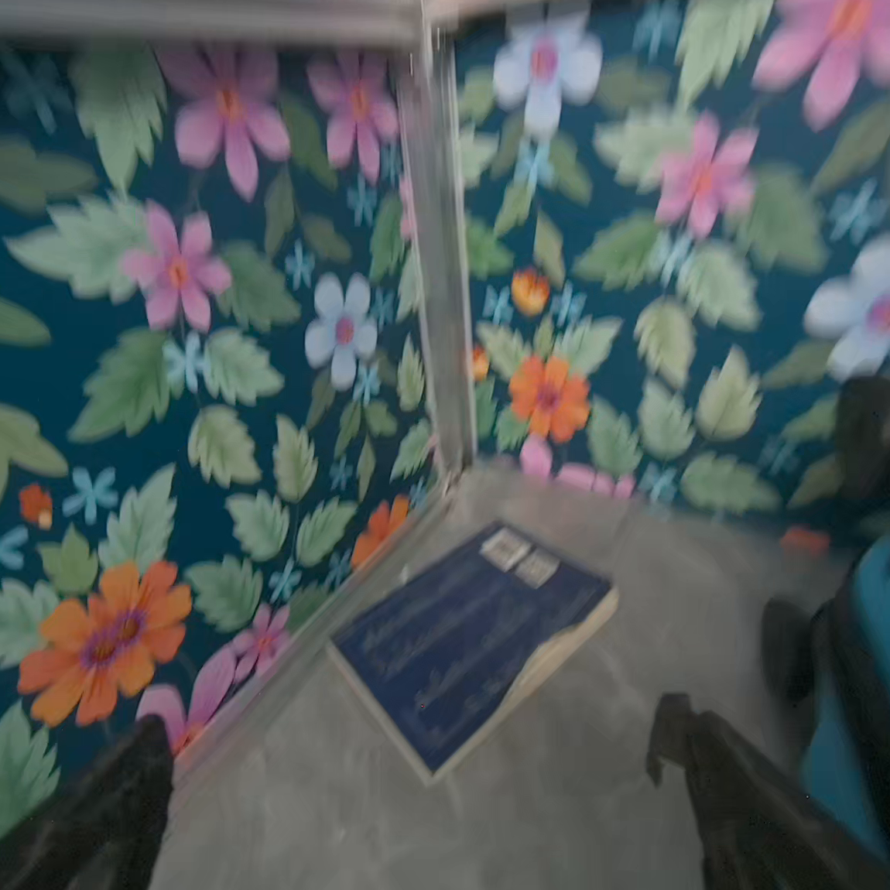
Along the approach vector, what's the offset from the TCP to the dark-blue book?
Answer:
230 mm
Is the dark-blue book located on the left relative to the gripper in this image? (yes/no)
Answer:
no
